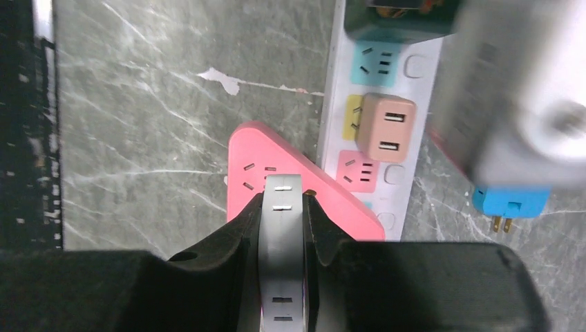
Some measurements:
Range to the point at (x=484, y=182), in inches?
approximately 2.9 in
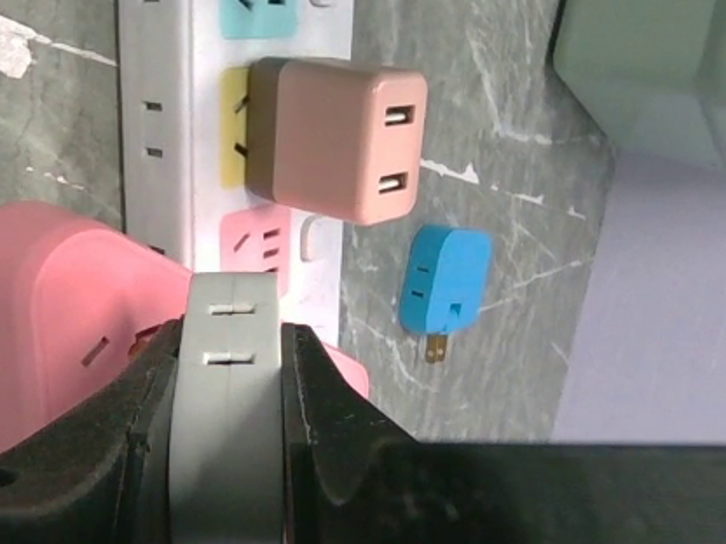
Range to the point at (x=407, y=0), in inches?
approximately 13.2 in
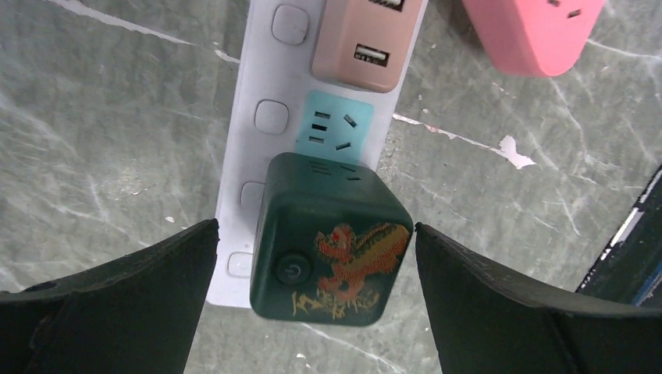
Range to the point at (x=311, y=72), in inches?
approximately 6.1 in
